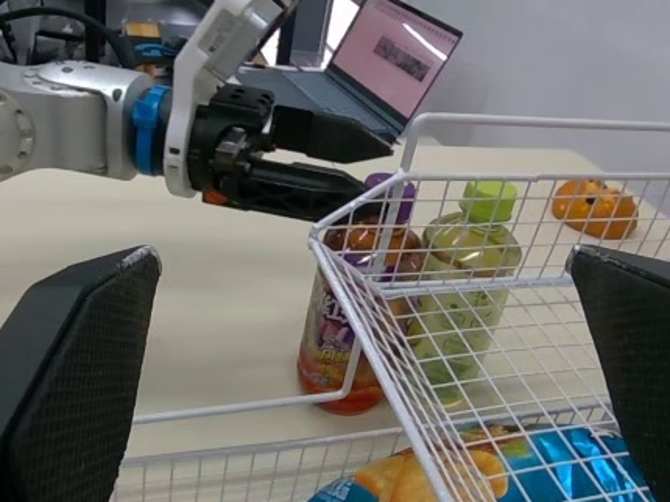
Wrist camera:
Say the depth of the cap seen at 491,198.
32.0 centimeters

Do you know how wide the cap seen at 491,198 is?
2.9 centimeters

